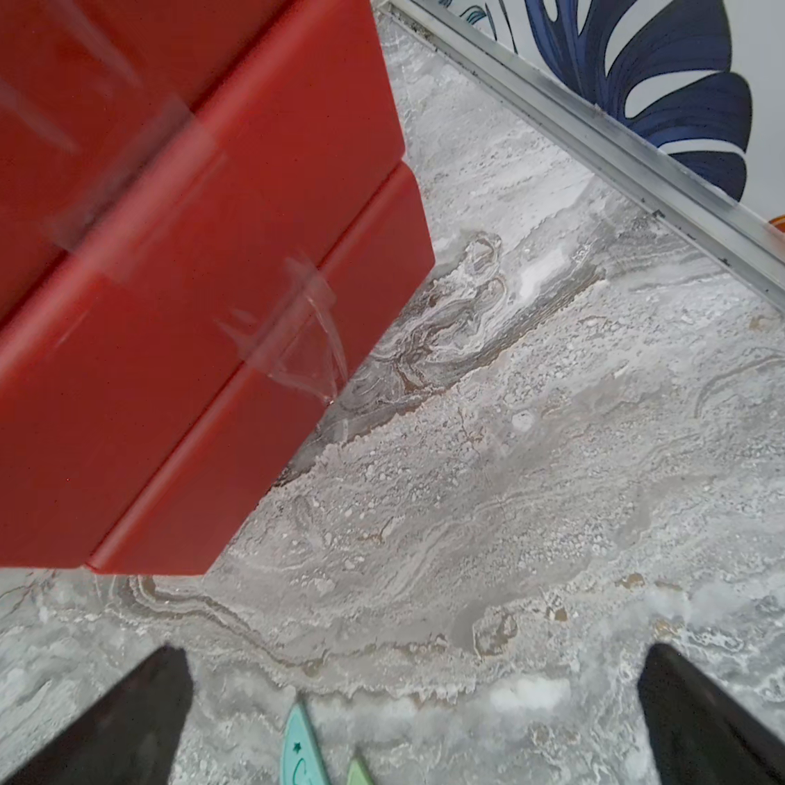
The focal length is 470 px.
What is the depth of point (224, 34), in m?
0.121
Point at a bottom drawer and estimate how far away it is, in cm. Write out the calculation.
Location: (176, 528)
Opposite edges: (141, 573), (422, 210)
Size in pixels = √((422 − 141)² + (573 − 210)²) = 459 px
Actual size ≈ 19.9 cm
Depth = focal length × actual size ÷ size in pixels = 470 × 19.9 ÷ 459 = 20.4 cm
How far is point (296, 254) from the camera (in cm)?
17.6
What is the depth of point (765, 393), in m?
0.220
